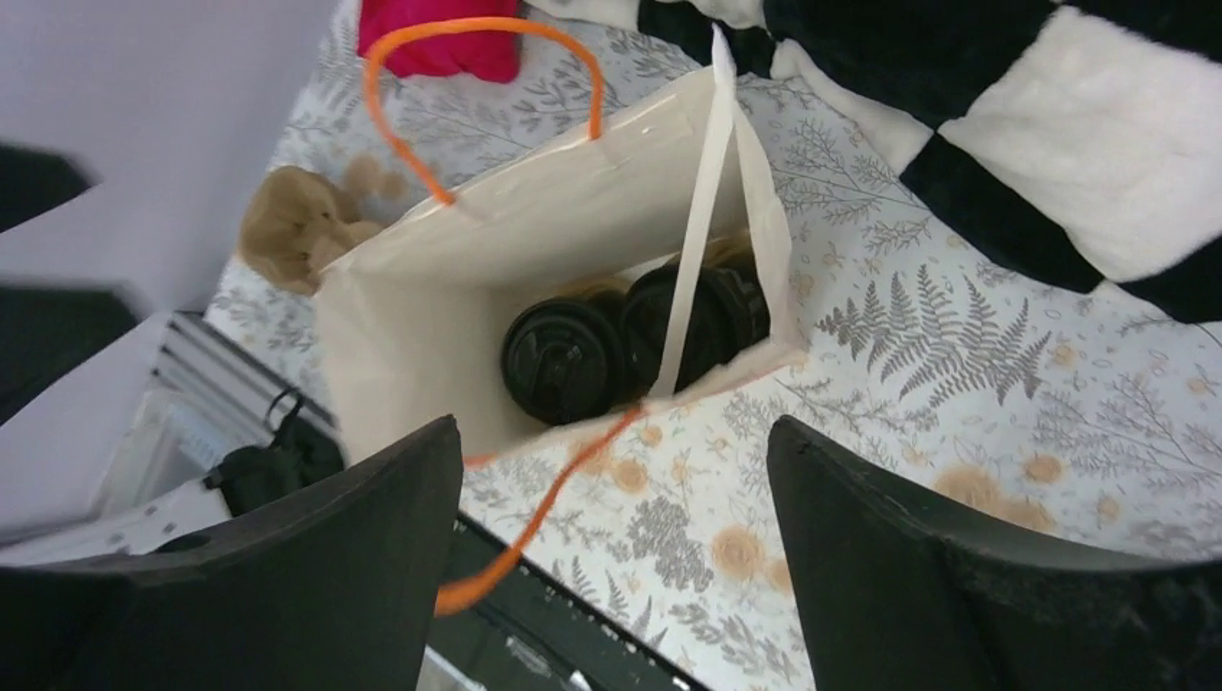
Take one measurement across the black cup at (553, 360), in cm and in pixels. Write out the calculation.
Actual span ≈ 8.6 cm
Opposite edges: (501, 367), (624, 352)
Span in pixels = √((624 - 501)² + (367 - 352)²) = 124 px
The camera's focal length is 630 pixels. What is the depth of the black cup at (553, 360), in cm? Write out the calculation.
Distance from the camera = focal length × actual span / span in pixels = 630 × 8.6 / 124 = 43.7 cm
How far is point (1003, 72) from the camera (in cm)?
33.0
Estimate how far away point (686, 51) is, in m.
0.509
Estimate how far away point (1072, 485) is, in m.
0.429
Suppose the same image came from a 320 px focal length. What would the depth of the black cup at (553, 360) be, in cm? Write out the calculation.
Distance from the camera = focal length × actual span / span in pixels = 320 × 8.6 / 124 = 22.2 cm
